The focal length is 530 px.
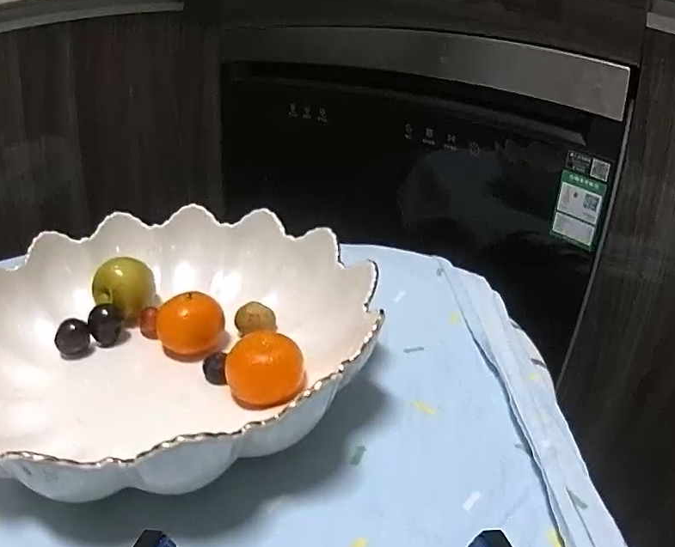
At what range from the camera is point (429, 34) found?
0.501 metres

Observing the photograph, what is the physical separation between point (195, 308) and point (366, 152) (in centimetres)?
35.2

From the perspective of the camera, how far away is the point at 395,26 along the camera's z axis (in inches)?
20.94

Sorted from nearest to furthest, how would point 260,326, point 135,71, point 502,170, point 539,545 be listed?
point 539,545
point 260,326
point 502,170
point 135,71

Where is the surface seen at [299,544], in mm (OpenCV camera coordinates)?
(-17, 119, 212)

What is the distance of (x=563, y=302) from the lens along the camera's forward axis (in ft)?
1.578

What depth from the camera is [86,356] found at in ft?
1.090

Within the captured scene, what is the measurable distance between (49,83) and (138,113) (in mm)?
153

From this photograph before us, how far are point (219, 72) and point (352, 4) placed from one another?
11.30 inches

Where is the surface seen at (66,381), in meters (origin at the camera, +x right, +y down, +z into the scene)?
(-0.176, 0.063, 0.307)

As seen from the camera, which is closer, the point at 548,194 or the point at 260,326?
the point at 260,326

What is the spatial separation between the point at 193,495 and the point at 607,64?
0.443 m

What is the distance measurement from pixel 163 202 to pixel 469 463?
0.698 meters

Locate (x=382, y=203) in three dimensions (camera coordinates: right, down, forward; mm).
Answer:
(52, -83, 622)

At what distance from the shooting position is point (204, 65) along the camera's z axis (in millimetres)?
785

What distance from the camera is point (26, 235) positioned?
2.196 ft

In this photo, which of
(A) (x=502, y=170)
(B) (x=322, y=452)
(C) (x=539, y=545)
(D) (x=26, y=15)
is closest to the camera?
(C) (x=539, y=545)

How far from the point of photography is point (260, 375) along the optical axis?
0.916ft

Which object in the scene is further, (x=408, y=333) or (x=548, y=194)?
(x=548, y=194)

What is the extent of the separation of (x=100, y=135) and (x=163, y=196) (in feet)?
0.511

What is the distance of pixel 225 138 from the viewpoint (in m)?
0.805

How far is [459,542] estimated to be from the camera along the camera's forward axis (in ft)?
0.698

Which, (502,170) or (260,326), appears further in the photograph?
(502,170)
